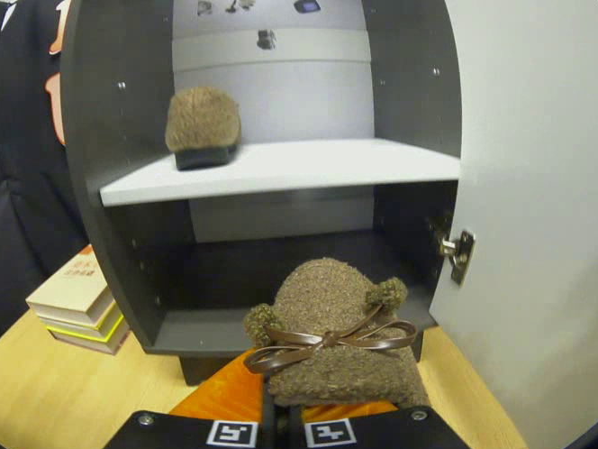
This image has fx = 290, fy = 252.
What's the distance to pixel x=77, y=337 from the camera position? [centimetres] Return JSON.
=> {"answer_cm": 35.2}
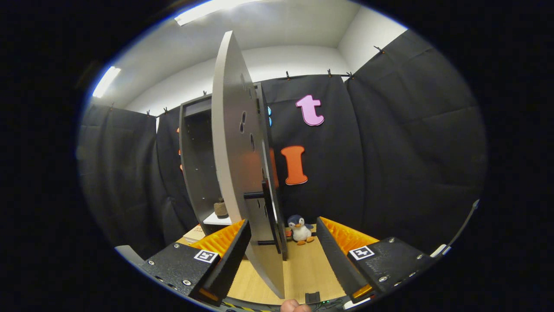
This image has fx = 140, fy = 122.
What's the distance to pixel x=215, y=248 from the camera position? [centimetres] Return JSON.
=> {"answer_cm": 8.1}
